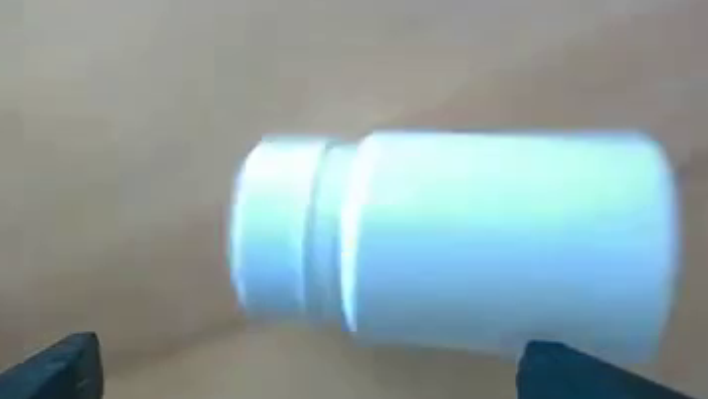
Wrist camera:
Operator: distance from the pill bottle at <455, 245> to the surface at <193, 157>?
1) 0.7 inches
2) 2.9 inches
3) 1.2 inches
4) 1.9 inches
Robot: 2) 2.9 inches
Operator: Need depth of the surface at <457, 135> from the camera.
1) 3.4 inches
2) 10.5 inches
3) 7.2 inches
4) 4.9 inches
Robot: 4) 4.9 inches
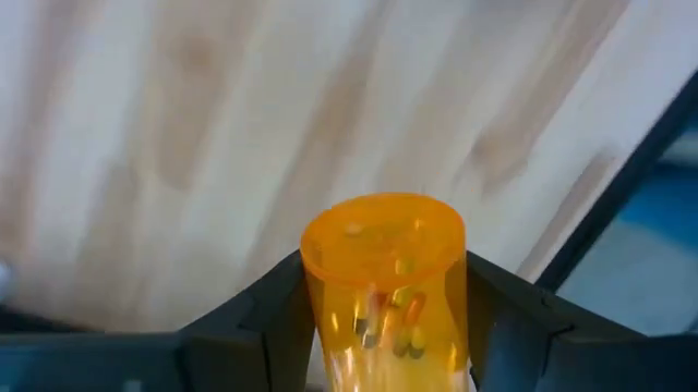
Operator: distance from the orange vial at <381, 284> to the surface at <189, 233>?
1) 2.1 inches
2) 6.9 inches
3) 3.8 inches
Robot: 2) 6.9 inches
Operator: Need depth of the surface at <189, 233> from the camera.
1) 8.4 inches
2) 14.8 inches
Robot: 1) 8.4 inches
